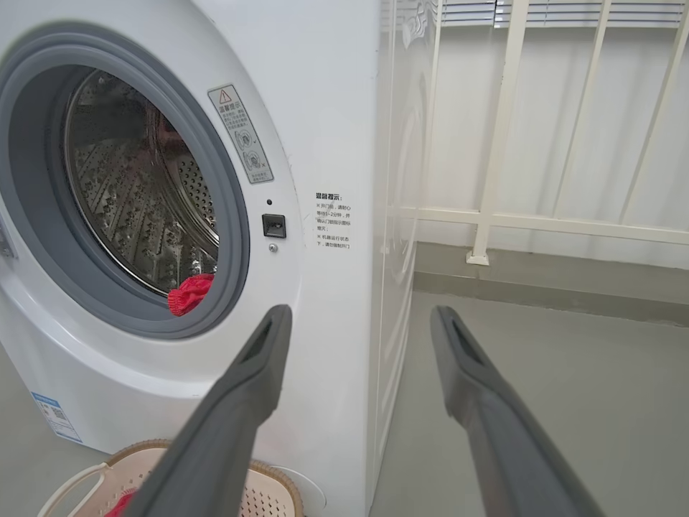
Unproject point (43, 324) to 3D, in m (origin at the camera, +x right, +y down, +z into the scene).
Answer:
(-0.417, 0.092, 0.479)

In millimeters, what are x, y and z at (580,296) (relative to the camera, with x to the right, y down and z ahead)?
(684, 110, 1013)

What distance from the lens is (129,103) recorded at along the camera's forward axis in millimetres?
579

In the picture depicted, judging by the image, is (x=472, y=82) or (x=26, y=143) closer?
(x=26, y=143)

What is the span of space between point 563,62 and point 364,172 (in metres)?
0.996

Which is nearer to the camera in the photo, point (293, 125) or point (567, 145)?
point (293, 125)

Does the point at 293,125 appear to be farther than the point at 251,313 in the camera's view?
No

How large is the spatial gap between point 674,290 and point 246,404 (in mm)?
1385

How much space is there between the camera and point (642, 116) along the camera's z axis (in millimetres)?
924

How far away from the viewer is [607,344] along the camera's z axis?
872 mm

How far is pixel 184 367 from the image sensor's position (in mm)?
447

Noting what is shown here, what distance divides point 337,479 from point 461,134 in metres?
0.960

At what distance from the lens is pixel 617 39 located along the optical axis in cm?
87.4

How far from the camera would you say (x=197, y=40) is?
0.270 meters

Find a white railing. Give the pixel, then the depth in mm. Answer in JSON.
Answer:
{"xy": [579, 222], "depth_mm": 1023}

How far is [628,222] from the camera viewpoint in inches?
39.61

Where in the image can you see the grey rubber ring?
(188,294)

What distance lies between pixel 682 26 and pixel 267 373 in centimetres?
121.7

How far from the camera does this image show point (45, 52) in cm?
31.1
